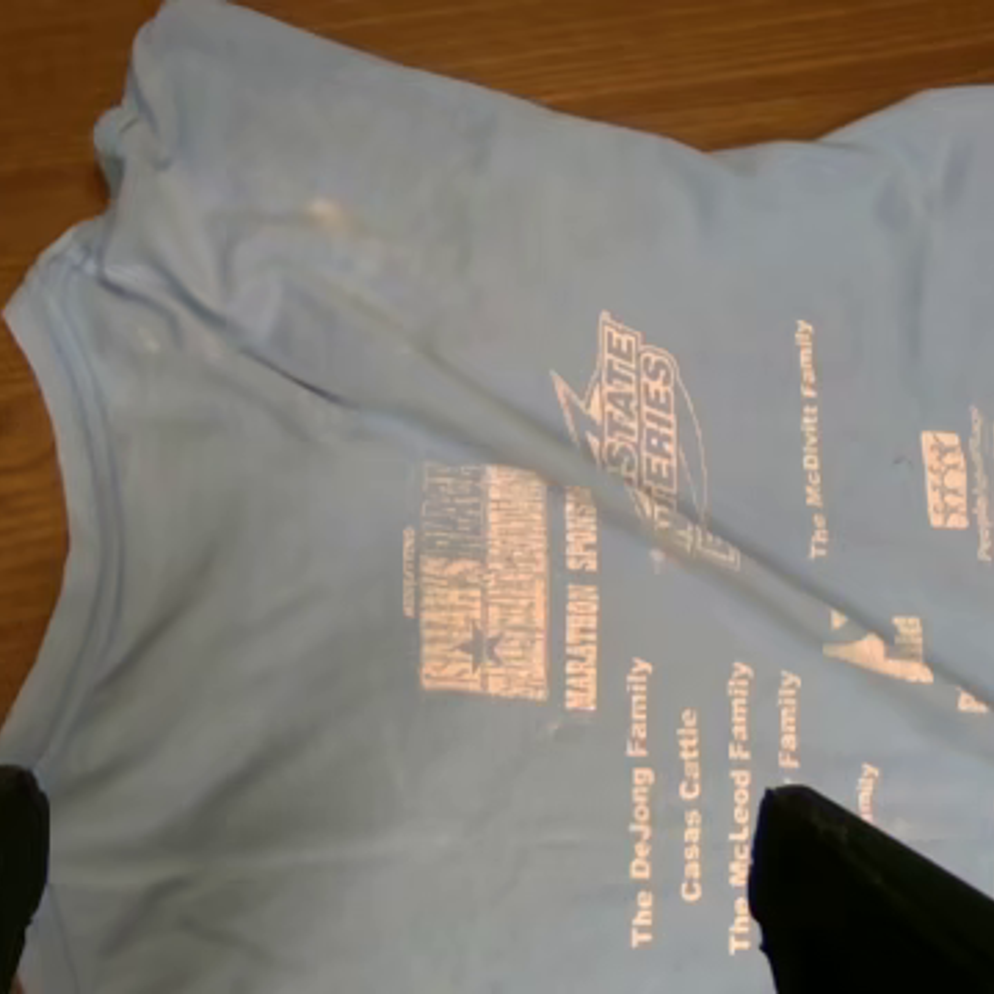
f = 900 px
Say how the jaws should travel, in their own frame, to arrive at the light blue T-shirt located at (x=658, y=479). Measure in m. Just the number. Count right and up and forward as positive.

(+0.102, -0.079, +0.257)

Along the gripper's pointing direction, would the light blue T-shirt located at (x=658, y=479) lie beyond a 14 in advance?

No

